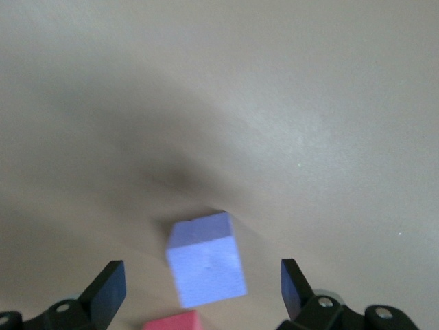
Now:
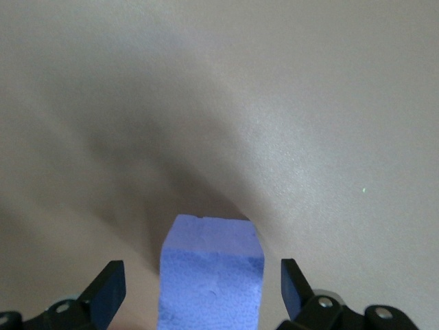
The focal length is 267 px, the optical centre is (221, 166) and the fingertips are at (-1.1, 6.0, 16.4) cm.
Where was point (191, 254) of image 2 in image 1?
[185, 248]
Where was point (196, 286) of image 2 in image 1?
[195, 267]
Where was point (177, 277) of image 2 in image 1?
[180, 265]
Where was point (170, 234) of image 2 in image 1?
[170, 239]
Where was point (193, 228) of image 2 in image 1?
[186, 230]
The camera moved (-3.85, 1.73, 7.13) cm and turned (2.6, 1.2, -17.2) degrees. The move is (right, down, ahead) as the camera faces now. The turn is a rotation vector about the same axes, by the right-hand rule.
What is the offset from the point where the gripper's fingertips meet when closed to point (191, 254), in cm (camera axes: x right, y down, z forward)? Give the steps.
Same point in image 1: (185, 248)
Lens distortion: small
Corrected for the turn = (185, 248) rotated by (-2.6, -1.2, 17.2) degrees = (154, 246)
Parallax in x = 154 - 191 = -37 px
Pixels from centre = 154 - 221 = -67 px
Depth = (focal length × move right - pixels from centre × move ahead) / parallax = (267 × (-3.85) - (-67) × 7.13) / (-37) = (-1027.95 - (-477.71)) / (-37) = -550.24 / (-37) = 14.9 cm
Right of the camera = (x - centre x) × depth / focal length = (191 - 221) × 14.9 / 267 = -1.7 cm
Down from the camera = (y - centre y) × depth / focal length = (254 - 166) × 14.9 / 267 = 4.9 cm
Offset = (right, down, depth) - fingertips = (-1.7, 4.9, 14.9) - (-1.1, 6.0, 16.4) = (-0.6, -1.1, -1.5) cm
Between the fingers? maybe
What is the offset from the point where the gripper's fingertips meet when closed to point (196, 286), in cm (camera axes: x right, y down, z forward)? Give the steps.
Same point in image 1: (195, 267)
Lens distortion: small
Corrected for the turn = (195, 267) rotated by (-2.6, -1.2, 17.2) degrees = (158, 268)
Parallax in x = 158 - 196 = -38 px
Pixels from centre = 158 - 221 = -63 px
Depth = (focal length × move right - pixels from centre × move ahead) / parallax = (267 × (-3.85) - (-63) × 7.13) / (-38) = (-1027.95 - (-449.19)) / (-38) = -578.76 / (-38) = 15.2 cm
Right of the camera = (x - centre x) × depth / focal length = (196 - 221) × 15.2 / 267 = -1.4 cm
Down from the camera = (y - centre y) × depth / focal length = (286 - 166) × 15.2 / 267 = 6.8 cm
Offset = (right, down, depth) - fingertips = (-1.4, 6.8, 15.2) - (-1.1, 6.0, 16.4) = (-0.3, 0.8, -1.2) cm
Between the fingers? yes
